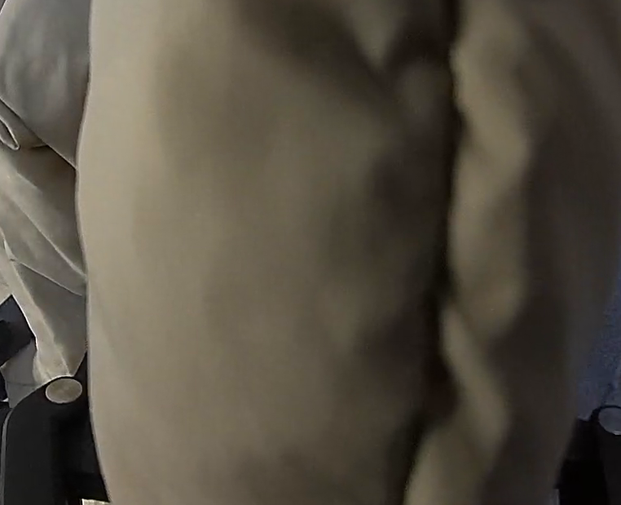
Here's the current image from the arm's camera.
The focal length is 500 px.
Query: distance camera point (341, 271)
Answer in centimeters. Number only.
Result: 5.1
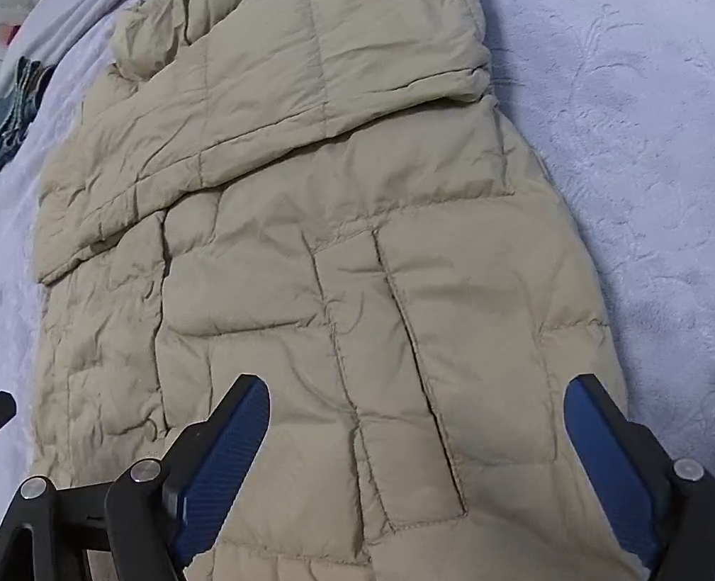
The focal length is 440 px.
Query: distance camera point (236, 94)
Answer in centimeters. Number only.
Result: 26.8
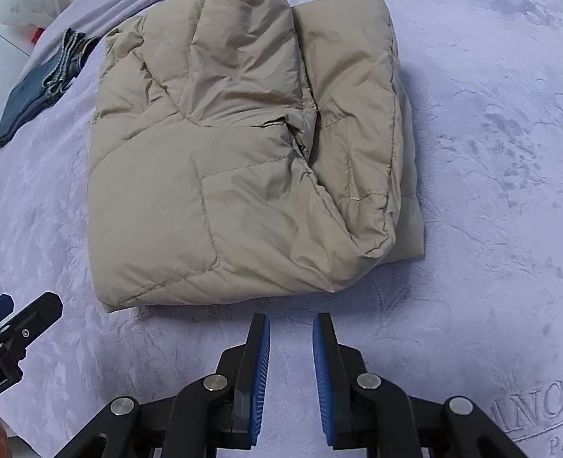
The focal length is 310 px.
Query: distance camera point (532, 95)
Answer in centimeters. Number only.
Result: 20.6
